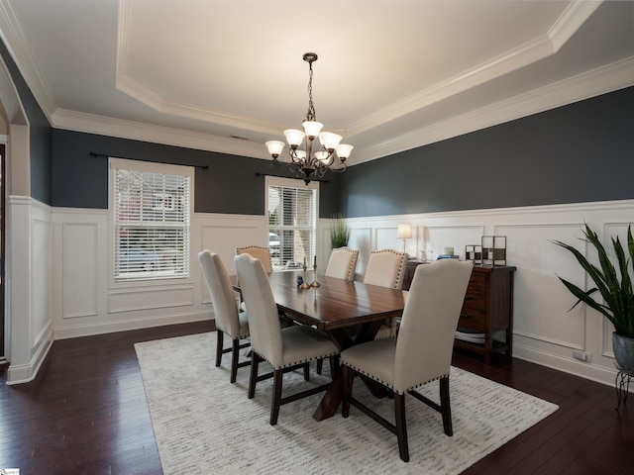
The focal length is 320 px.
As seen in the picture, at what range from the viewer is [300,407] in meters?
2.31

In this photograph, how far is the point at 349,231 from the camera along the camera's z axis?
18.6ft

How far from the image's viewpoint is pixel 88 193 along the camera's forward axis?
3938mm

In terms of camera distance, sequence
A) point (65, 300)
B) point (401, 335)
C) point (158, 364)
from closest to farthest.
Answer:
1. point (401, 335)
2. point (158, 364)
3. point (65, 300)

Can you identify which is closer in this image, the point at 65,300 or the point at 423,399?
the point at 423,399

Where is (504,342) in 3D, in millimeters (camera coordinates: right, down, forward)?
(2000, 1124, 3457)

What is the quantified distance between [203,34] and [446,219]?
323 centimetres

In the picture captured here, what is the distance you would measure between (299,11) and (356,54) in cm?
69

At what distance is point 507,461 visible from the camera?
1762 millimetres

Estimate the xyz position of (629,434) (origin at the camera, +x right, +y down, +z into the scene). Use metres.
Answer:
(1.93, 1.22, 2.00)

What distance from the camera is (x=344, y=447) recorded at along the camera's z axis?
186 cm

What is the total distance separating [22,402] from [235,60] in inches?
124

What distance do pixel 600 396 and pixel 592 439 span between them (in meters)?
0.75

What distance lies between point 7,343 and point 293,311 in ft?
9.76

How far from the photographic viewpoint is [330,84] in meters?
3.31

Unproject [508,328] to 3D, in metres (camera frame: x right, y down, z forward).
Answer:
(1.96, 0.93, 3.32)

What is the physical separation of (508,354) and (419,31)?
3.14 m

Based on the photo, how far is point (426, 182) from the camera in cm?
434

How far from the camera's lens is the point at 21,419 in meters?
2.14

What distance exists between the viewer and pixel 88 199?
3939mm

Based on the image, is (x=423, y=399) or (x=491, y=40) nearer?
(x=423, y=399)

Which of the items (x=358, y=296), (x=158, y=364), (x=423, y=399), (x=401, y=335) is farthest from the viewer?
(x=158, y=364)

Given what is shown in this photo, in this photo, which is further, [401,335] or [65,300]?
[65,300]
